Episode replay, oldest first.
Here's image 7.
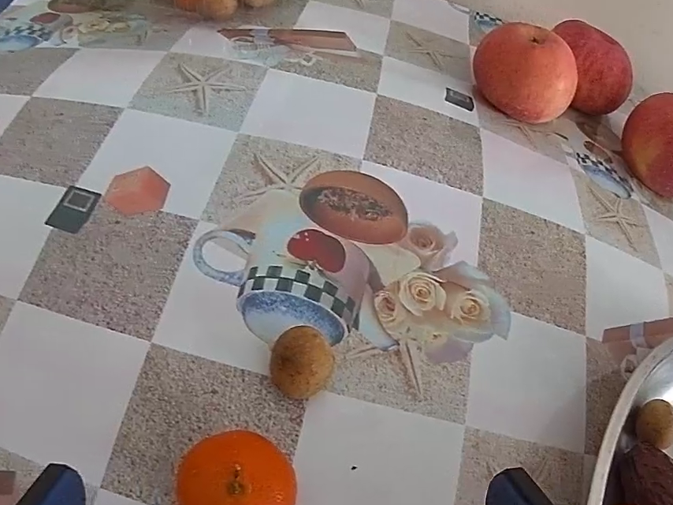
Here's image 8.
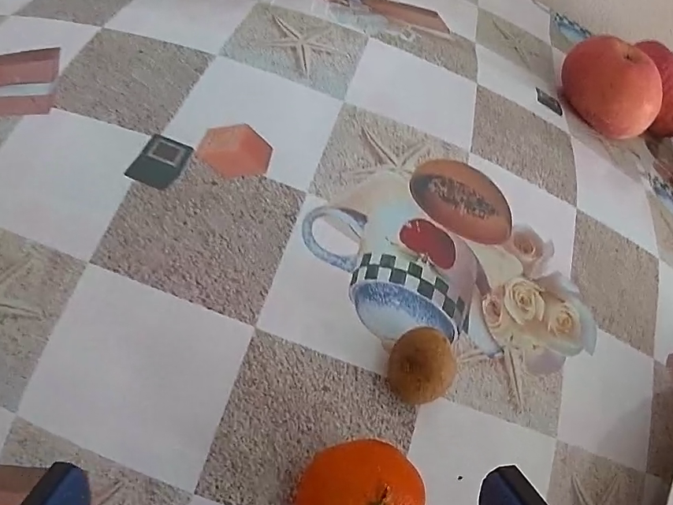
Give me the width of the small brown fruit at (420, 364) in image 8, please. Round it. approximately 1 inch
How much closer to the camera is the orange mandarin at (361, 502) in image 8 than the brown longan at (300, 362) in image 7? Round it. 2 inches
